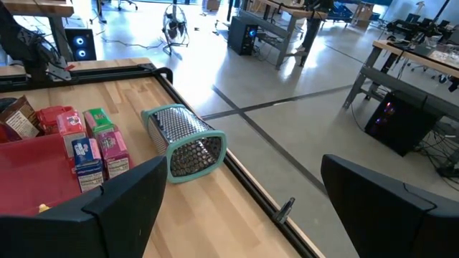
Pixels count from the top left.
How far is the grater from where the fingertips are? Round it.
17 inches
